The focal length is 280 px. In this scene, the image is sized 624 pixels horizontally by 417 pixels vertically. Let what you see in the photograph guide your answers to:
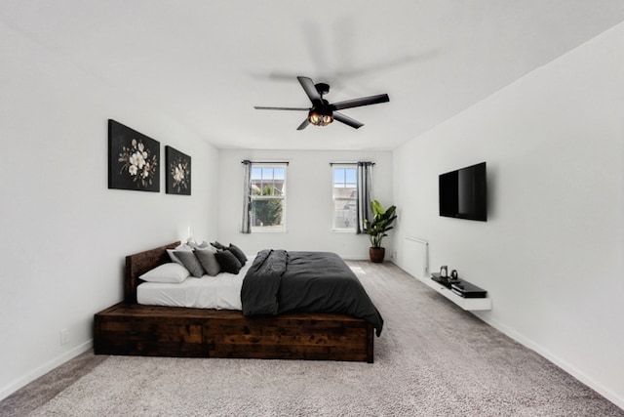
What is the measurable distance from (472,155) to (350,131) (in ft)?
6.36

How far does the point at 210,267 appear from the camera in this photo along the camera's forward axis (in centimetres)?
309

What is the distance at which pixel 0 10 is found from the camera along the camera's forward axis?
178 centimetres

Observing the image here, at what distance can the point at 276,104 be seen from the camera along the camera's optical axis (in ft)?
11.5

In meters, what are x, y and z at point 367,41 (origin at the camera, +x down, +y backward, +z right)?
(-1.27, -2.16, 0.42)

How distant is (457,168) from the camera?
3.86 m

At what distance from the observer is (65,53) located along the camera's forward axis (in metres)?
2.28

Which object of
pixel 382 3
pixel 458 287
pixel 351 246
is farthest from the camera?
pixel 351 246

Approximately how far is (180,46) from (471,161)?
133 inches

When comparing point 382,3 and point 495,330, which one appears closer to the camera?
point 382,3

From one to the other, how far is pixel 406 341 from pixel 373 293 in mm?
1430

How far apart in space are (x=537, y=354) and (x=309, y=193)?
477cm

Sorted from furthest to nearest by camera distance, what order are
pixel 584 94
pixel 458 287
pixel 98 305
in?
pixel 458 287 > pixel 98 305 > pixel 584 94

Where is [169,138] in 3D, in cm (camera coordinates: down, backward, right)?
(-97, -392, -198)

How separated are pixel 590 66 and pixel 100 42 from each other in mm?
3683

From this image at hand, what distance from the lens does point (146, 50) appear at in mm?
2275

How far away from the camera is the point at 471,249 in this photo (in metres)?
3.53

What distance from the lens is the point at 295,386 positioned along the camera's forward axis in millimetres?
2074

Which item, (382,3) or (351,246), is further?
(351,246)

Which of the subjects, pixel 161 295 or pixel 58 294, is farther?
pixel 161 295

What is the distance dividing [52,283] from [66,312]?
0.30m

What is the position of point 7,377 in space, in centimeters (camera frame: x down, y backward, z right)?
(114, -192, -206)

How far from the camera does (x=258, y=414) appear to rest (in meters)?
1.79
